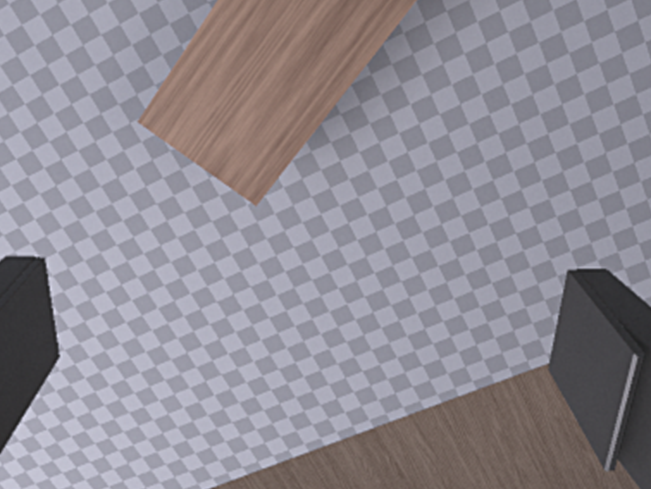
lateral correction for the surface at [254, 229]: Left by 2.7 cm
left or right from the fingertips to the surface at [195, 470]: Left
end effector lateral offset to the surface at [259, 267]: Left by 2.5 cm
